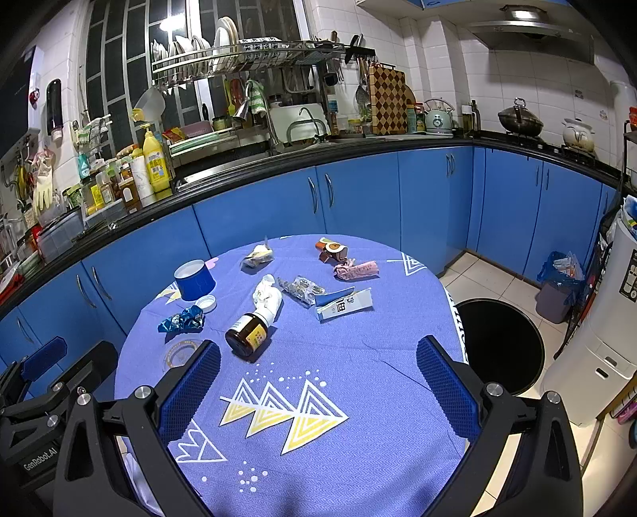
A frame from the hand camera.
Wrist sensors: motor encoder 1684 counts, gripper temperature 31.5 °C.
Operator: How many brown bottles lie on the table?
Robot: There is one brown bottle lying on the table.
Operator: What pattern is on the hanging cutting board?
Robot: It has a brown and tan checkered pattern.
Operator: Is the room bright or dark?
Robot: The room is brightly lit.
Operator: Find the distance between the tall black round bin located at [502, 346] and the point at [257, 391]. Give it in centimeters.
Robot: Around 49.0 centimeters.
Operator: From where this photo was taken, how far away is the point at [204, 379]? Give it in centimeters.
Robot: Around 8.9 centimeters.
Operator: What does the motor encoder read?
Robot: 1684 counts
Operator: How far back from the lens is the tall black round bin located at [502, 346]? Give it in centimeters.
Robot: Around 40.0 centimeters.
